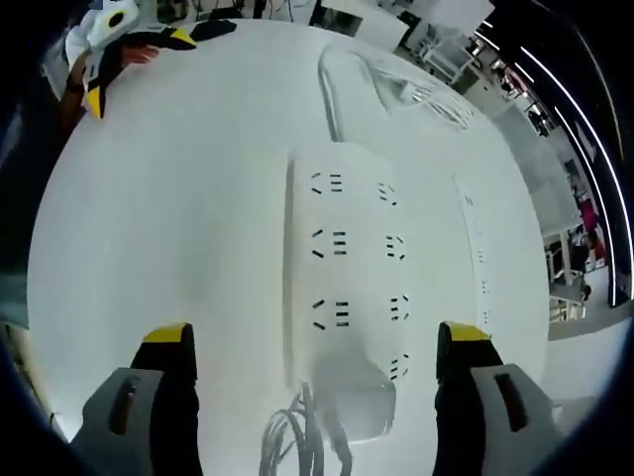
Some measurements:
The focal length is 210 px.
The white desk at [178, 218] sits 0.14 metres from the camera.
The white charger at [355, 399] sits 0.10 metres from the camera.
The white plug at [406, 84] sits 0.25 metres from the camera.
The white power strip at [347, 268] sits 0.13 metres from the camera.
